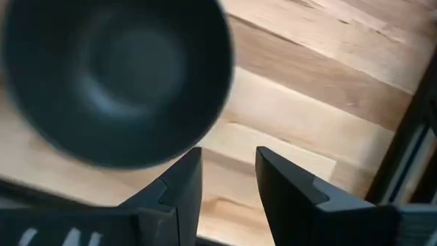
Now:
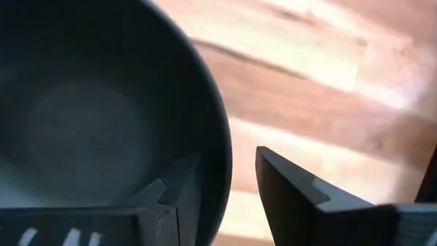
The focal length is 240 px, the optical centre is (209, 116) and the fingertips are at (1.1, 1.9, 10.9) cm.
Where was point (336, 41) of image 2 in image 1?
[325, 18]
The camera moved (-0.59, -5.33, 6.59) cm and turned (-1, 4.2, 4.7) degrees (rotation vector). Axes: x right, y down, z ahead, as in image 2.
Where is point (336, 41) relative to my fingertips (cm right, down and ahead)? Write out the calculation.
In image 1: (325, 18)
Lens distortion: small
With the camera's turn undone = (325, 18) rotated by (1, -4.2, -4.7) degrees = (297, 8)
Shift in x = 297 - 336 = -39 px
Pixels from centre = 297 - 209 = 88 px
Depth = (focal length × move right - pixels from centre × move ahead) / shift = (240 × (-0.59) - 88 × 6.59) / (-39) = (-141.6 - 579.92) / (-39) = -721.52 / (-39) = 18.5 cm
Right of the camera = (x - centre x) × depth / focal length = (336 - 209) × 18.5 / 240 = 9.8 cm
Down from the camera = (y - centre y) × depth / focal length = (41 - 116) × 18.5 / 240 = -5.8 cm
Offset = (right, down, depth) - fingertips = (9.8, -5.8, 18.5) - (1.1, 1.9, 10.9) = (8.7, -7.7, 7.6) cm
Would the fingertips close on that exact spot? no
